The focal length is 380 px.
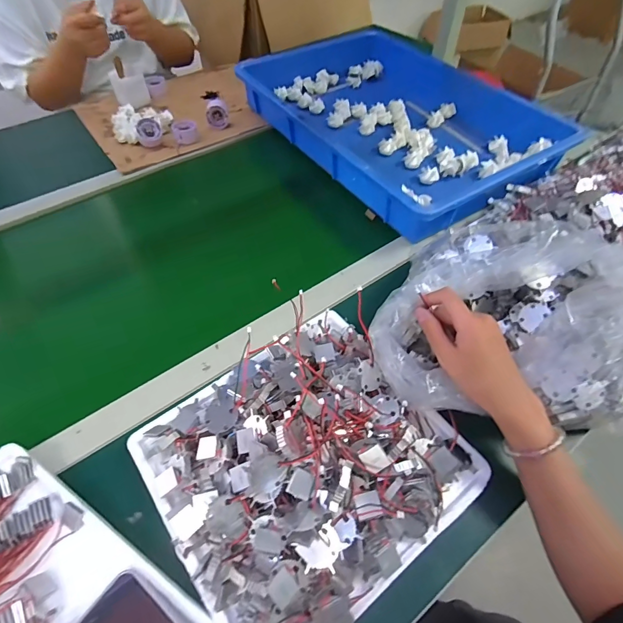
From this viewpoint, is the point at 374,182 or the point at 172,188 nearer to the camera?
the point at 374,182

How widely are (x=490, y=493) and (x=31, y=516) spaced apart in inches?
16.85

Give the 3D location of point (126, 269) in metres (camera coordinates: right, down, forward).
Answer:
(-0.726, -0.166, 1.502)

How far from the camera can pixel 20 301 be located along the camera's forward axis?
1.275m

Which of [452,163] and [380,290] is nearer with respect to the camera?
[380,290]

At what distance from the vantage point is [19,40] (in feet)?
2.877

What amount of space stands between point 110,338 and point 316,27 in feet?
4.224

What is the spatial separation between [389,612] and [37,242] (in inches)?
56.67

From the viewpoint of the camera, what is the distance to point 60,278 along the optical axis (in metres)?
1.348

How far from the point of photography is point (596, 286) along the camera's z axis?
0.354 meters

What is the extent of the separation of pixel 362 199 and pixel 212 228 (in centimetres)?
26.5

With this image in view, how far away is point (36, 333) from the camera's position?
1337 millimetres

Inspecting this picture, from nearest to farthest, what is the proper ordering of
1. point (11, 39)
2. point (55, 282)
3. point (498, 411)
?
point (498, 411)
point (11, 39)
point (55, 282)

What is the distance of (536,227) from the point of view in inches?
16.96

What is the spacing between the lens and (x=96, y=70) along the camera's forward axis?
0.980m

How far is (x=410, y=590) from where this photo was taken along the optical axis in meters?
0.332

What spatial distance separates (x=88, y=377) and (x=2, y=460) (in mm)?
1251

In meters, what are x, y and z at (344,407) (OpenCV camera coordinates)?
(0.030, 0.087, 0.349)

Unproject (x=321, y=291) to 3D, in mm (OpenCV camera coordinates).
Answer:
(14, -28, 537)

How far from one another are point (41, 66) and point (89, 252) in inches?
26.01

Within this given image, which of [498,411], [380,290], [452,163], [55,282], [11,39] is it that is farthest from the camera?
[55,282]

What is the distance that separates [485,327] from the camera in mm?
359

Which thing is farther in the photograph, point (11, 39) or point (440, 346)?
point (11, 39)
